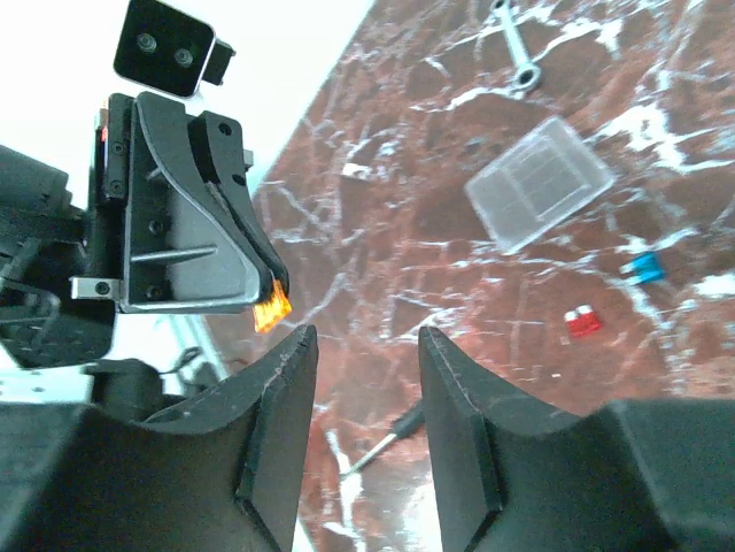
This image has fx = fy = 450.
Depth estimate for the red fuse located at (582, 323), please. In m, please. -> Roughly 0.285 metres from the viewpoint.
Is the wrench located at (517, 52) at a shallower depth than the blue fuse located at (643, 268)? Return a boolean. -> false
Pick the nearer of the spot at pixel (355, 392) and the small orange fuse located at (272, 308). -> Looks like the small orange fuse located at (272, 308).
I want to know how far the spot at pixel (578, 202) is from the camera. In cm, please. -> Roughly 29.9 centimetres from the viewpoint.
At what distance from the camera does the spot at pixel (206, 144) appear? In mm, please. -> The spot at pixel (206, 144) sits about 215 millimetres away.
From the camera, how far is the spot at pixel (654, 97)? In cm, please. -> It's about 31.1 centimetres away.
